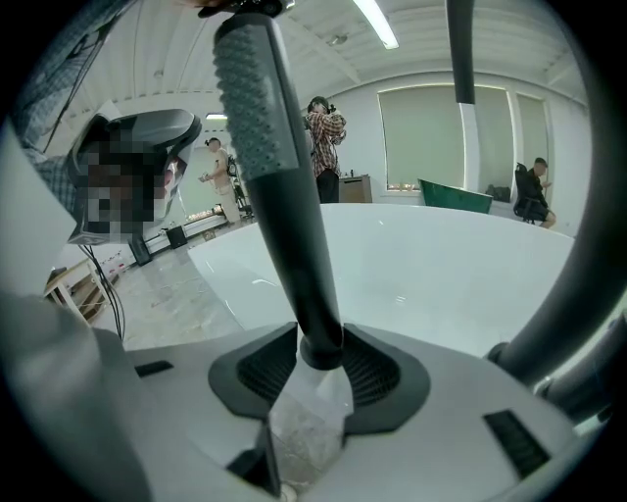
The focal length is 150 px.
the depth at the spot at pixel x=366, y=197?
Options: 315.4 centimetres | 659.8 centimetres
315.4 centimetres
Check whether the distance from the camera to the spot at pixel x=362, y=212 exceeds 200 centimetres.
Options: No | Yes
No
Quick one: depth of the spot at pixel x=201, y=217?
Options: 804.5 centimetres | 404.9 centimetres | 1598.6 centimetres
404.9 centimetres
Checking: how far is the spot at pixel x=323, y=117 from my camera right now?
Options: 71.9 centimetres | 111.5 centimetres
111.5 centimetres
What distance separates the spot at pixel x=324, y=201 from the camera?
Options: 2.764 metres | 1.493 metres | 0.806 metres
1.493 metres
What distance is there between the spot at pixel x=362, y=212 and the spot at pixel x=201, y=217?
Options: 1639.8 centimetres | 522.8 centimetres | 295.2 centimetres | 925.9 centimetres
522.8 centimetres
